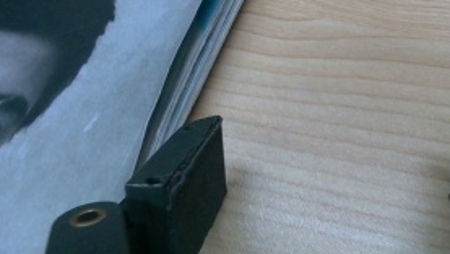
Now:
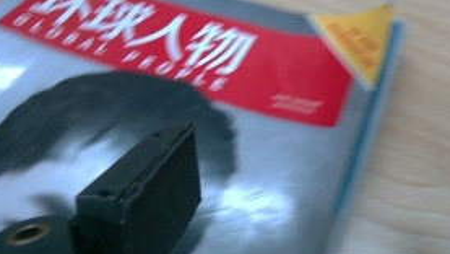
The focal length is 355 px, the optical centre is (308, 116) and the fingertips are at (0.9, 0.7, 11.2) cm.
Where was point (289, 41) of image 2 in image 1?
out of view
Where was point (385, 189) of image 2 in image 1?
[264, 26]
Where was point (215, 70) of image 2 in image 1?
out of view
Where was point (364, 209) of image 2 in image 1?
[242, 42]
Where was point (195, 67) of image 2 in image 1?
out of view
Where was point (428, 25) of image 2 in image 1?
out of view
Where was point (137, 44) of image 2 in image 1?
out of view
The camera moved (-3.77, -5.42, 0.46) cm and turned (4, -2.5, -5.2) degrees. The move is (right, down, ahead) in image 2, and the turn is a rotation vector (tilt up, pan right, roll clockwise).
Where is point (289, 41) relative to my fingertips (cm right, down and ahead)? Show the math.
Same point in image 1: out of view, so can't triangulate
Estimated depth: about 17.4 cm
Right of the camera = (x - centre x) * depth / focal length = (289 - 308) * 17.4 / 355 = -0.9 cm
Down from the camera = (y - centre y) * depth / focal length = (41 - 116) * 17.4 / 355 = -3.7 cm
From the fingertips = (right, down, depth) - fingertips = (-0.9, -3.7, 17.4) - (0.9, 0.7, 11.2) = (-1.8, -4.4, 6.2) cm
Between the fingers? no
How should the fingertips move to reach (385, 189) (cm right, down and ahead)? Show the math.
Same point in image 1: (264, 26)
Lens distortion: small
Corrected for the turn = (264, 26) rotated by (-4, 2.5, 5.2) degrees = (287, 49)
Parallax in y = 49 - 189 = -140 px
Pixels from centre = 49 - 116 = -67 px
Depth = (focal length * move down - pixels from centre * move ahead) / parallax = (355 * (-5.42) - (-67) * 0.46) / (-140) = (-1924.1 - (-30.82)) / (-140) = -1893.28 / (-140) = 13.5 cm
Right of the camera = (x - centre x) * depth / focal length = (385 - 308) * 13.5 / 355 = 2.9 cm
Down from the camera = (y - centre y) * depth / focal length = (189 - 116) * 13.5 / 355 = 2.8 cm
From the fingertips = (right, down, depth) - fingertips = (2.9, 2.8, 13.5) - (0.9, 0.7, 11.2) = (2.0, 2.1, 2.3) cm
Between the fingers? no
